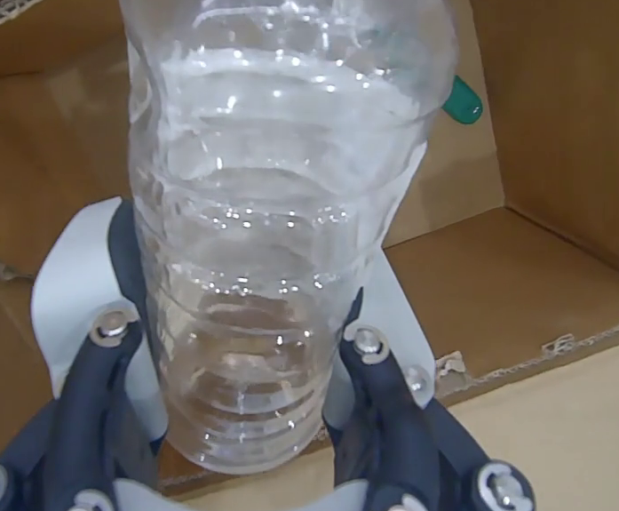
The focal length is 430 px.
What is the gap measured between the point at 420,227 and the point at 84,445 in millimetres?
310

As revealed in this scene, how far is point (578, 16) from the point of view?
204mm

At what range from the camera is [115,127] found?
0.916 feet

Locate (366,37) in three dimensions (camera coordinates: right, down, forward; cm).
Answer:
(0.9, -3.6, 7.1)

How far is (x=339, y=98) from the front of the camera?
7.3 cm

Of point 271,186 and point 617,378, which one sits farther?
point 617,378

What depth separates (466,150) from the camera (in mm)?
319

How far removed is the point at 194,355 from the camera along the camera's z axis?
10.4 cm

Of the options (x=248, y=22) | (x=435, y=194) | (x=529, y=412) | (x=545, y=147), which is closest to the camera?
(x=248, y=22)

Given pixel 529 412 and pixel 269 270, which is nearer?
pixel 269 270

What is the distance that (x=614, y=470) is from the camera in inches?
8.26

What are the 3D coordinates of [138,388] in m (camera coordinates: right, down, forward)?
(-0.037, 0.029, 0.089)

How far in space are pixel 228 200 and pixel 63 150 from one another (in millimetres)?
240

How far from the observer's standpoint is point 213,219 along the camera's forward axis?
82mm

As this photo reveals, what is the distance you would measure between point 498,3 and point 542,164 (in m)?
0.099

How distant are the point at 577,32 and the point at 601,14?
0.017m

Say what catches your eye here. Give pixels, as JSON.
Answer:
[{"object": "clear plastic bottle", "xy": [271, 167]}]

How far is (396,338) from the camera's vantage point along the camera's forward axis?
0.104 meters
